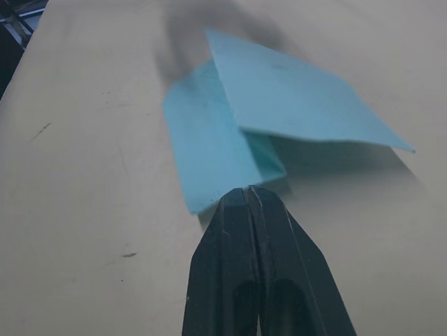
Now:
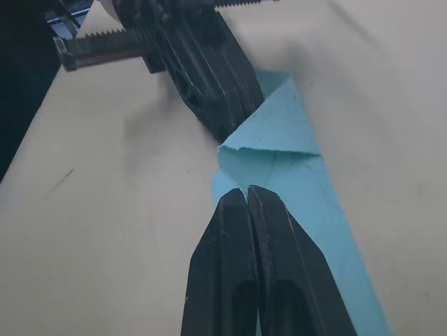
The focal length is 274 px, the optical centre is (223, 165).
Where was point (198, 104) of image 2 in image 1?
moved
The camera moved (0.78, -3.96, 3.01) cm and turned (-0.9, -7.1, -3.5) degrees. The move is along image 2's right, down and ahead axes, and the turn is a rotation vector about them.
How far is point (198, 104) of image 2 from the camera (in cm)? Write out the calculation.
Same point in image 1: it moved, so can't triangulate
Estimated depth ≈ 11.7 cm
